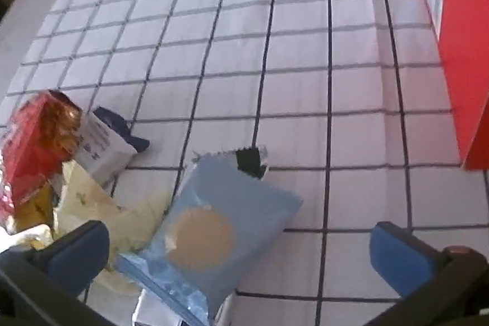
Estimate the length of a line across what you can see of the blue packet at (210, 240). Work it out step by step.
Real size ≈ 4.9 cm
Edges: (169, 212), (252, 268)
Size in the image = √((252 − 169)² + (268 − 212)²) = 100 px
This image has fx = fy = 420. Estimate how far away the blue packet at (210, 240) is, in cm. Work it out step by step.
Depth = focal length × real size ÷ size in the image = 420 × 4.9 ÷ 100 = 20.6 cm
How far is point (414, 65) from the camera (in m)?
0.261
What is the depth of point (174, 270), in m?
0.182
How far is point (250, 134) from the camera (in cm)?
26.7
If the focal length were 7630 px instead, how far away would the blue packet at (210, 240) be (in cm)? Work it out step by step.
Depth = focal length × real size ÷ size in the image = 7630 × 4.9 ÷ 100 = 373.9 cm
